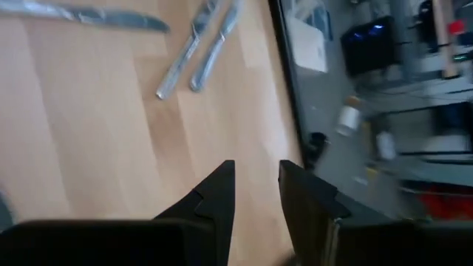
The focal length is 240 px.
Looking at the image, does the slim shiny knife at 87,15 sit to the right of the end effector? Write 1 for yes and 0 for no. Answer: 0
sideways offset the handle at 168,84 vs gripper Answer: Probably 10 cm left.
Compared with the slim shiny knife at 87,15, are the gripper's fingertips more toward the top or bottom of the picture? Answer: The gripper's fingertips are closer to the bottom edge than the slim shiny knife at 87,15.
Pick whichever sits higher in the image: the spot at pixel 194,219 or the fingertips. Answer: The fingertips are higher in the image.
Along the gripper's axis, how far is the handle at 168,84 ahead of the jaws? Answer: 22 cm from the fingertips.
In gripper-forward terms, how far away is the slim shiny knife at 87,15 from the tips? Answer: About 19 cm.
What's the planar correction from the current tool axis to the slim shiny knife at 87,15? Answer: Move 17 cm left and 8 cm up.
